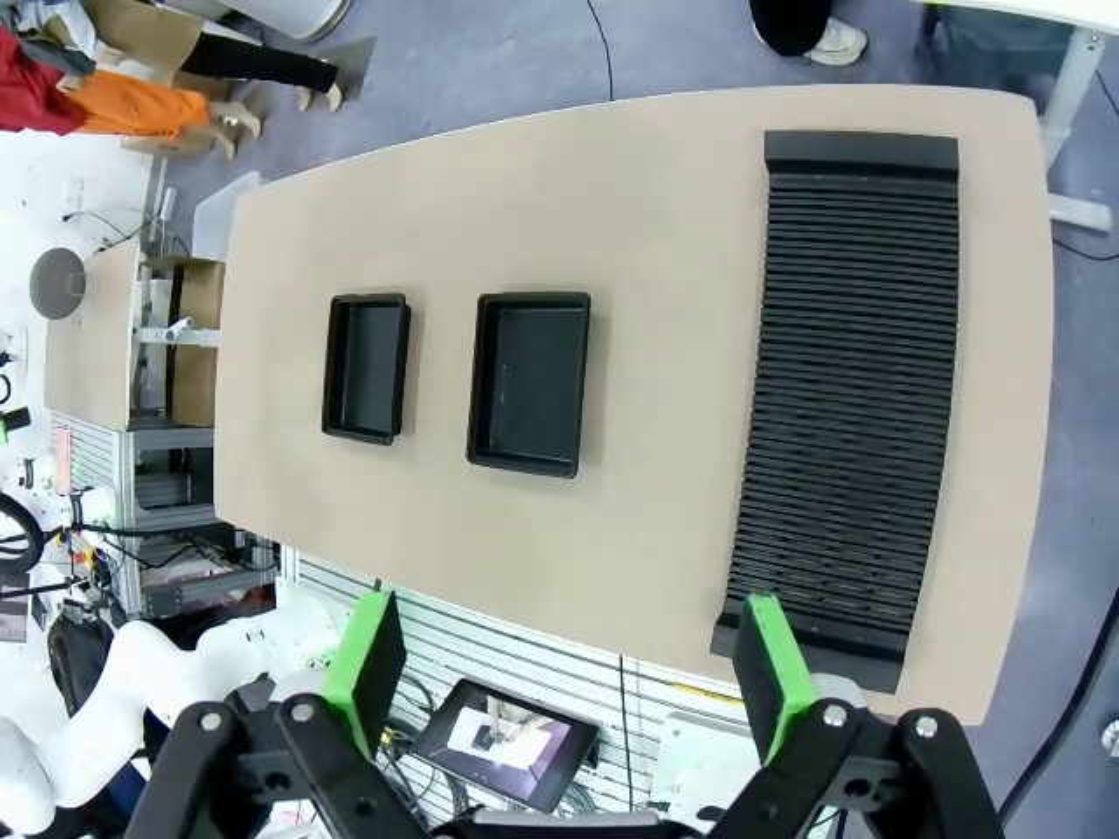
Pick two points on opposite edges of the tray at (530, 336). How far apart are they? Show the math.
Real size ~ 18.9 cm
Edge pixels: (521, 470), (535, 292)
Size in the image = sqrt((535 - 521)**2 + (470 - 292)**2) = 179 px
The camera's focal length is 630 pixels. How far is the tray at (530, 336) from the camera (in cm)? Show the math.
Distance = focal length * real size / size in the image = 630 * 18.9 / 179 = 66.5 cm
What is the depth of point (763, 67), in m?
1.337
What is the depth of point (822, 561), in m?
0.516
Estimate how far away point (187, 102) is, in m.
2.110
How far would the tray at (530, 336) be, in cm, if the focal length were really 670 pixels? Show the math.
Distance = focal length * real size / size in the image = 670 * 18.9 / 179 = 70.7 cm
